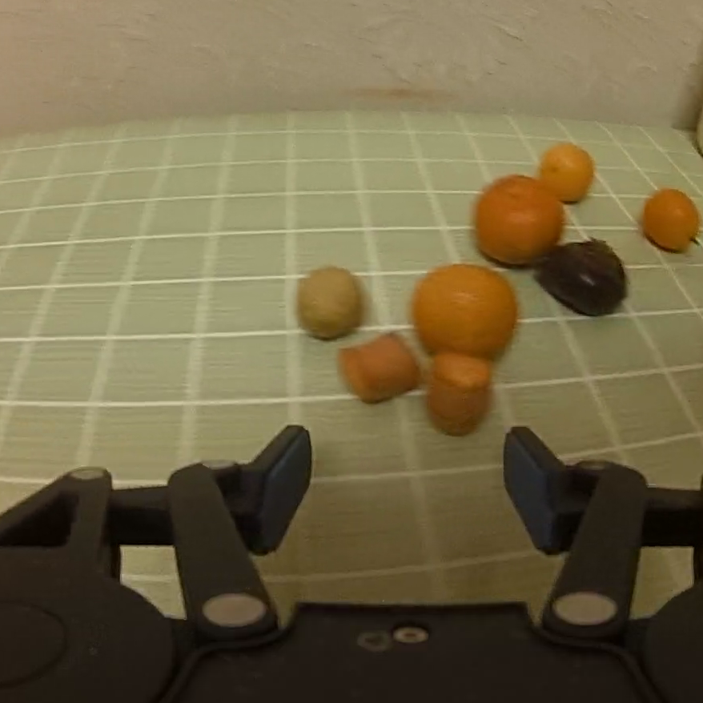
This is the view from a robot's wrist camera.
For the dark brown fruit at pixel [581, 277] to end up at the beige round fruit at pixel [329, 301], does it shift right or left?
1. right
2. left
2.
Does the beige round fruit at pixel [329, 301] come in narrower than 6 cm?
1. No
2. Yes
2.
